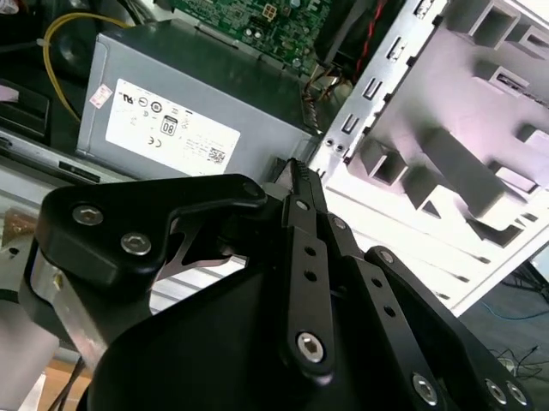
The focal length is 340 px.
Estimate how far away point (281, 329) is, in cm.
6.6
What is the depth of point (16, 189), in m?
0.225
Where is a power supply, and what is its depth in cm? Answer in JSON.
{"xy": [184, 120], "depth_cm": 20.8}
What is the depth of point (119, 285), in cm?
7.1
